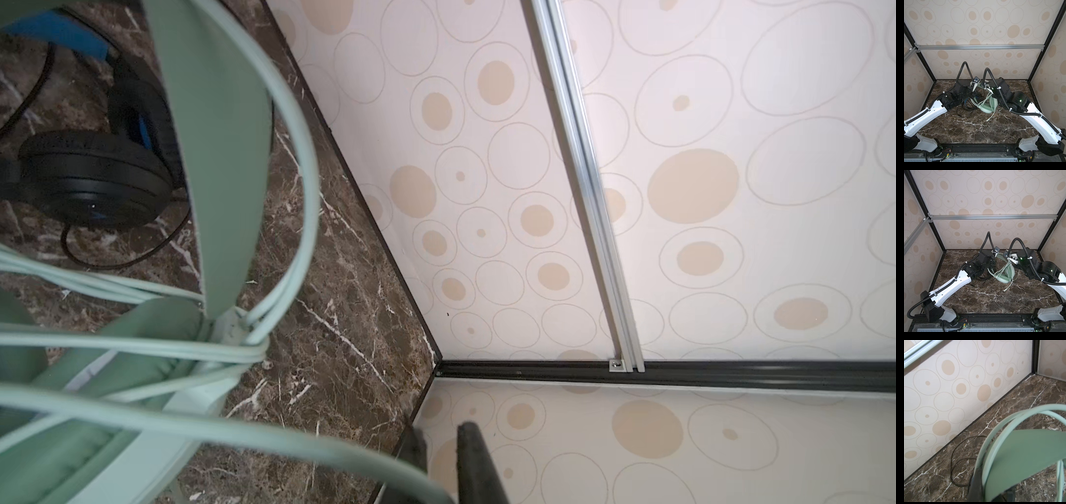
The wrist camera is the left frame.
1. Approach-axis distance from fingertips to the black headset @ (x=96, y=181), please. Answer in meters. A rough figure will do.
Looks like 0.21 meters.
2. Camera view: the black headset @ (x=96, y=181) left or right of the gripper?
Easy: left.
